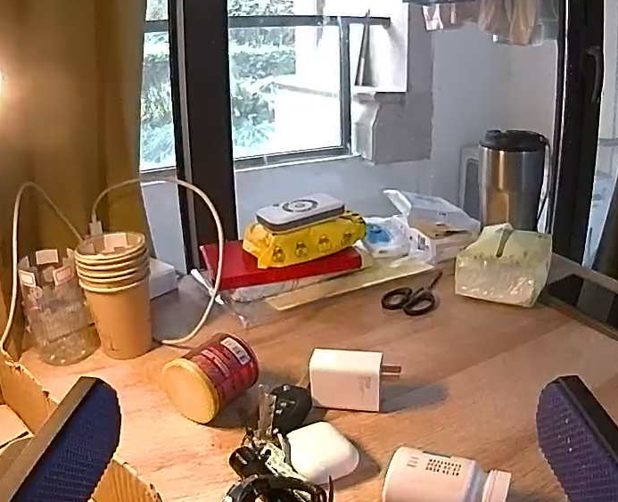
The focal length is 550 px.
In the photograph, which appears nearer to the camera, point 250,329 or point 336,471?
point 336,471

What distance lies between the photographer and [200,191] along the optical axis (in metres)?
0.77

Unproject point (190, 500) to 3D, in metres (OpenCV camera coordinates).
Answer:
(-0.083, 0.173, 0.347)

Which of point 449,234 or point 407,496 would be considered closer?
point 407,496

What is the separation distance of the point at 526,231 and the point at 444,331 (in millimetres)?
175

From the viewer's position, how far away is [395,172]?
250.0cm

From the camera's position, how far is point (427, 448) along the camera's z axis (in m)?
0.39

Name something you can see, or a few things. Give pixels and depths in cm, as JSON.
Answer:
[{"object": "white pill bottle", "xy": [444, 484], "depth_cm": 30.5}, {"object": "yellow pack", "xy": [301, 248], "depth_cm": 63.2}, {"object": "white charger", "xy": [350, 379], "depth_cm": 42.4}, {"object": "tablet", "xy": [609, 312], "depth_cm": 52.4}, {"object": "white earbud case", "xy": [324, 450], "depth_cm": 36.6}, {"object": "tissue pack", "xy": [502, 266], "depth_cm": 57.0}]

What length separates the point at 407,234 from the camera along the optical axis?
731mm

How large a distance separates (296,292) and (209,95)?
0.998ft

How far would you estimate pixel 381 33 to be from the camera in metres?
2.29

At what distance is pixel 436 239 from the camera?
69.2cm

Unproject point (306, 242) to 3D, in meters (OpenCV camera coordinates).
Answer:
(-0.003, -0.010, 0.632)

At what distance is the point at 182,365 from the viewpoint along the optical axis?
41.4cm

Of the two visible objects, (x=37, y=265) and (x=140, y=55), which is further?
(x=140, y=55)

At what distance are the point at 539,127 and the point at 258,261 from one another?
2.29 metres

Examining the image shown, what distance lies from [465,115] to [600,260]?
151.3cm

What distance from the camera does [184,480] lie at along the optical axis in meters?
0.37
